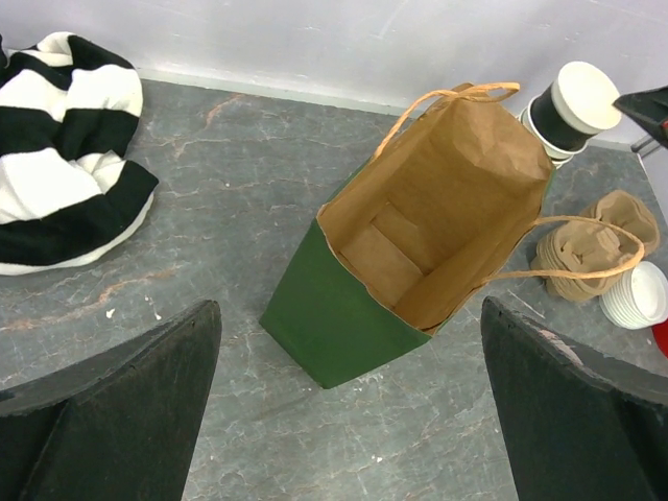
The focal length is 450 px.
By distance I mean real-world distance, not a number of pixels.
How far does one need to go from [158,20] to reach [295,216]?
0.296m

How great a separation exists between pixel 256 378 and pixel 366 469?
0.521ft

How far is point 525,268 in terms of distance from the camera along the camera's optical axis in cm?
66.8

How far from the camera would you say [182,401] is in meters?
0.116

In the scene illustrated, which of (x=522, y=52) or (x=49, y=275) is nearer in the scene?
(x=49, y=275)

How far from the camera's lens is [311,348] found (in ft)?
1.458

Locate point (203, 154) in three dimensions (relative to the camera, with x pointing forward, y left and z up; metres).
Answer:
(0.591, 0.168, 0.123)

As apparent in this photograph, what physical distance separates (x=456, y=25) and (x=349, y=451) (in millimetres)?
561

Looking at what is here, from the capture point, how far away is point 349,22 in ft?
1.933

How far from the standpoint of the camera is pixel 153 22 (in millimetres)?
568

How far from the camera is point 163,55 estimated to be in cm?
61.5

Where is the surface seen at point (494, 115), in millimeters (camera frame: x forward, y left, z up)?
(397, -144, 121)

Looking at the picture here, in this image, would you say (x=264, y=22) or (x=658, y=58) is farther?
(x=658, y=58)

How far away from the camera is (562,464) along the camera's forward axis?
3.49 inches

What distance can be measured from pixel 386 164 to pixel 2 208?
35.3 cm

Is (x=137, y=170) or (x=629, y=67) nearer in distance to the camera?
(x=137, y=170)

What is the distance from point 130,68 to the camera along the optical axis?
54.3 centimetres

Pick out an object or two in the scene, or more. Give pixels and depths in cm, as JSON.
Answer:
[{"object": "black-and-white striped cloth", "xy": [9, 157], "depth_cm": 42.1}, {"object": "bag", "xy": [354, 324], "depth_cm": 33.6}]
